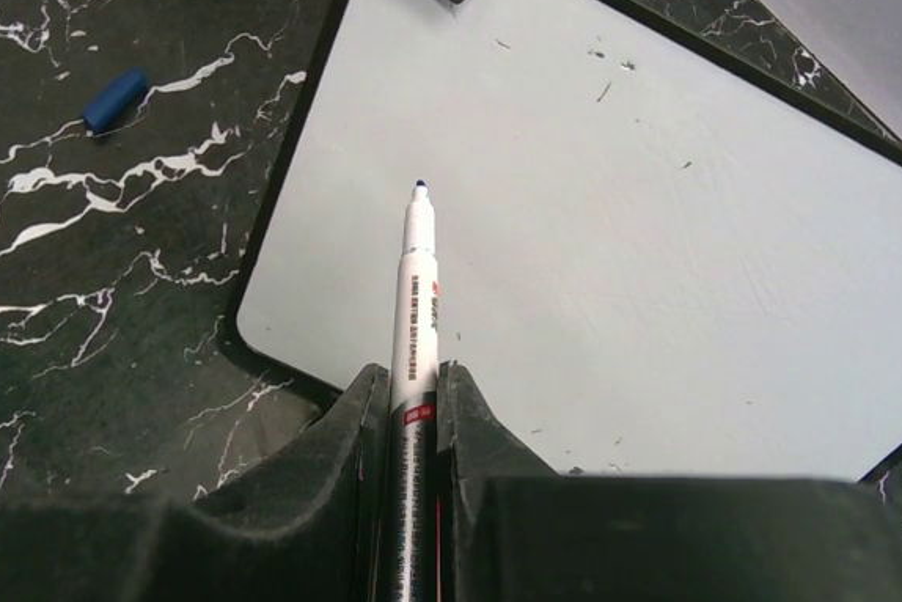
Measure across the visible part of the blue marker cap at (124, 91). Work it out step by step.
Actual size ≈ 4.2 cm
Edge pixels: (87, 124), (145, 74)
Size in pixels = √((145 − 87)² + (124 − 74)²) = 77 px
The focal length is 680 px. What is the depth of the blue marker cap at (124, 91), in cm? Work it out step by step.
Depth = focal length × actual size ÷ size in pixels = 680 × 4.2 ÷ 77 = 37.1 cm
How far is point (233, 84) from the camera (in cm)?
38.8
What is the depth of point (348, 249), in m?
0.280
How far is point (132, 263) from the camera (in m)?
0.341
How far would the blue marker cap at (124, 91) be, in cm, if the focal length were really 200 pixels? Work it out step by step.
Depth = focal length × actual size ÷ size in pixels = 200 × 4.2 ÷ 77 = 10.9 cm
